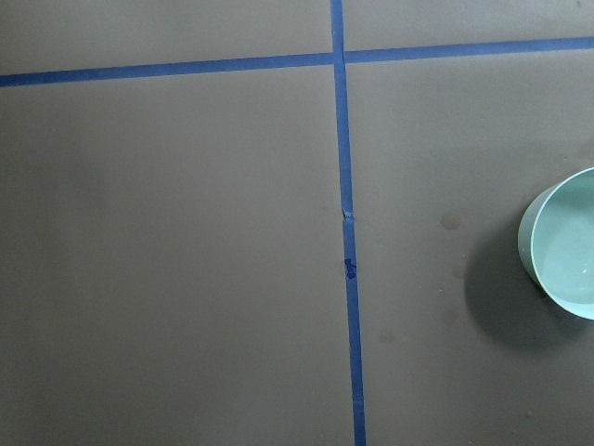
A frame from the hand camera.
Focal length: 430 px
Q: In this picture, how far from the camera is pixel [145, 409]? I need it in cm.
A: Roughly 38.1 cm.
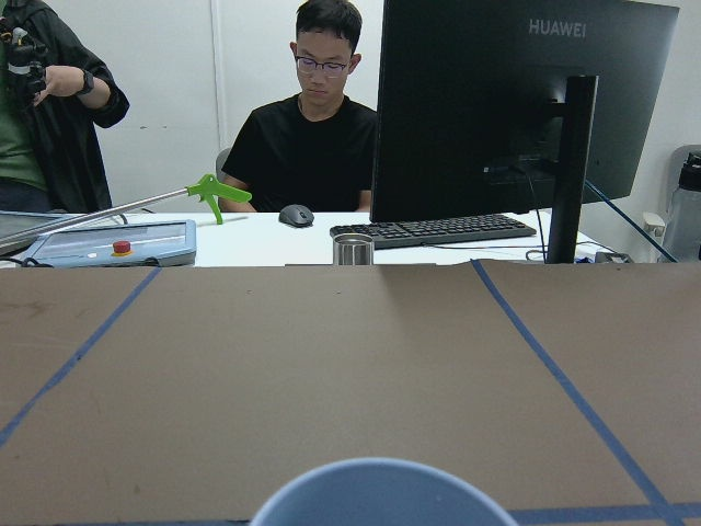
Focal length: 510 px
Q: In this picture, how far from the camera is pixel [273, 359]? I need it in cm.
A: Roughly 43.0 cm.
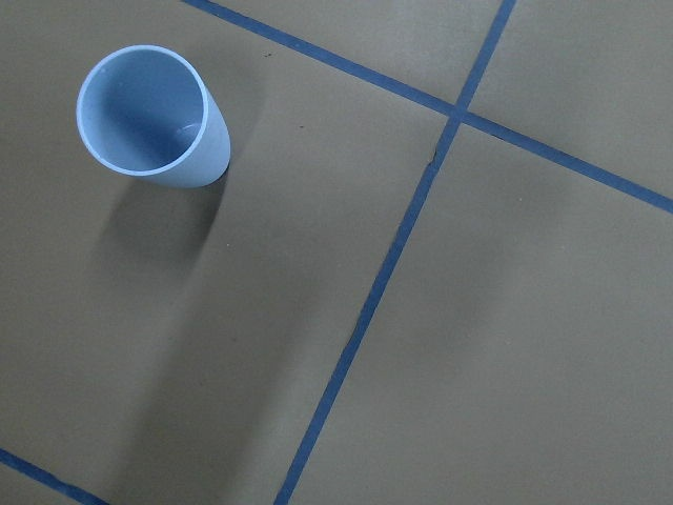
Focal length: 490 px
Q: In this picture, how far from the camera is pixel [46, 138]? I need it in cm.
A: Roughly 39.4 cm.
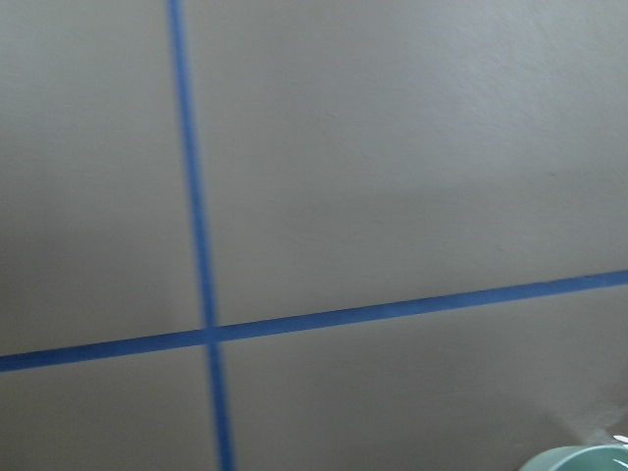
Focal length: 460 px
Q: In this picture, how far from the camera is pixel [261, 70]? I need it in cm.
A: Roughly 33.1 cm.
